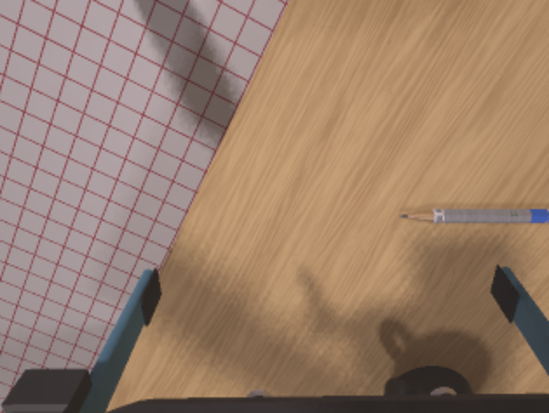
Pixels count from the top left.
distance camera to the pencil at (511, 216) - 254 millimetres.
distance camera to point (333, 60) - 230 millimetres.
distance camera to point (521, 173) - 250 millimetres.
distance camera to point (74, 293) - 1084 millimetres.
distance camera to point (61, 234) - 1013 millimetres.
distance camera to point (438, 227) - 270 millimetres.
